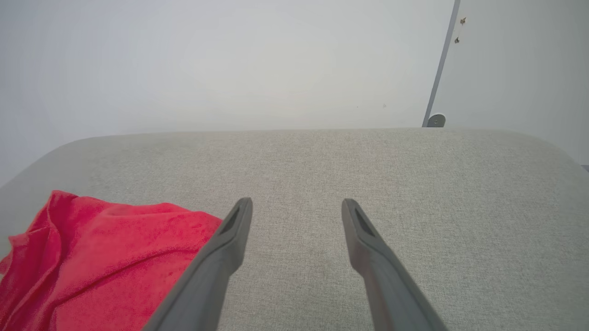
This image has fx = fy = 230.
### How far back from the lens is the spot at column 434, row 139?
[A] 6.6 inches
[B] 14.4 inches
B

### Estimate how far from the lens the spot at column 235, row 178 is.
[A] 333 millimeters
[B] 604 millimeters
A

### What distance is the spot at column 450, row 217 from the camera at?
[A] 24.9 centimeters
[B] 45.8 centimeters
A

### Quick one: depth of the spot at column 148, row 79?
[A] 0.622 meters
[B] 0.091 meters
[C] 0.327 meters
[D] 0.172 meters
A

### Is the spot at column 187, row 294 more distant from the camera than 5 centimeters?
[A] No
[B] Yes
B

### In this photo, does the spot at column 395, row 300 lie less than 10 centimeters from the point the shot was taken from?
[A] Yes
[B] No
A

